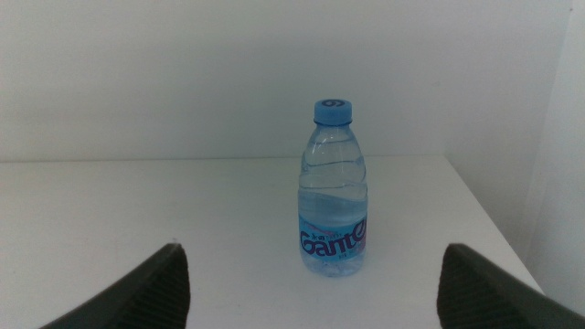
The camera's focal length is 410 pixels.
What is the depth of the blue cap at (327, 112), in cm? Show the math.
True size ≈ 3.0 cm
Edges: (314, 112), (351, 112)
Size in the image = 351 - 314 = 37 px
Distance from the camera = focal length × true size / size in the image = 410 × 3.0 / 37 = 33.2 cm
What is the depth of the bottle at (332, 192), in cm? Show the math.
True size ≈ 16.3 cm
Edges: (332, 100), (332, 276)
Size in the image = 276 - 100 = 176 px
Distance from the camera = focal length × true size / size in the image = 410 × 16.3 / 176 = 38.0 cm
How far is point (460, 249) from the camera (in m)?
0.11
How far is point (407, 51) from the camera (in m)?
0.58
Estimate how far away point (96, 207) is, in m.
0.53
